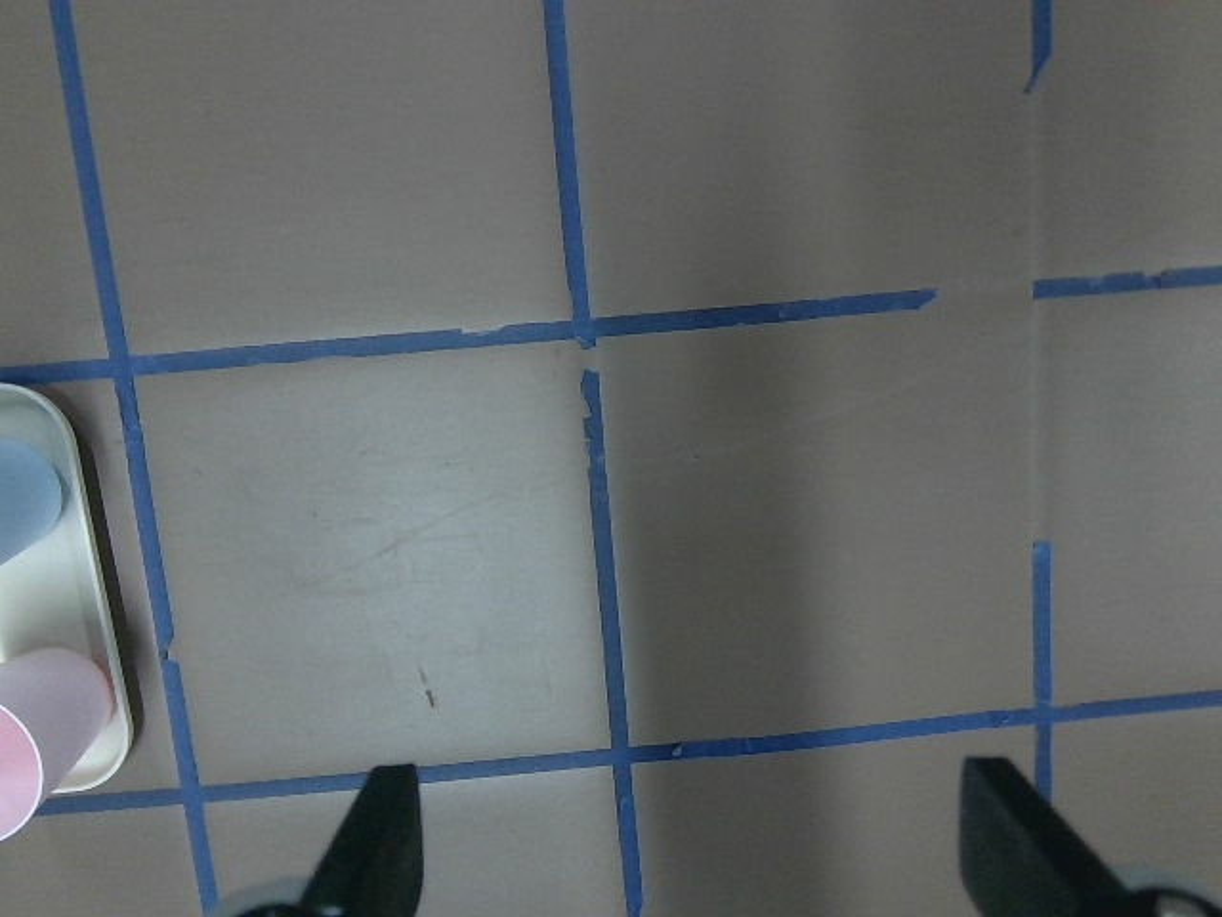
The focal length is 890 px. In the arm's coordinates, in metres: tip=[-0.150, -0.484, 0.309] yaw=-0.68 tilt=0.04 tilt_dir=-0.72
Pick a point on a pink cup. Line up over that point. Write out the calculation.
Pink cup: at (58, 698)
Spot straight below the gripper: (622, 501)
Gap right in the picture ≈ -0.280 m
Gap up in the picture ≈ -0.083 m
Picture right, in the arm's axes = (cos(yaw), sin(yaw)) = (cos(-0.68), sin(-0.68)) = (0.778, -0.629)
Picture up, in the arm's axes = (-sin(yaw), cos(yaw)) = (0.629, 0.778)
Move = gap right × picture right + gap up × picture up = -0.280 × (0.778, -0.629) + (-0.083) × (0.629, 0.778) = (-0.270, 0.112) m
Target = tip + move = (-0.150, -0.484) + (-0.270, 0.112) = (-0.420, -0.372) m
Distance to move = √((-0.270)² + 0.112²) = 0.292 m
Lined up to begin with (within 0.02 m)? 0.292 ≥ 0.02, so no
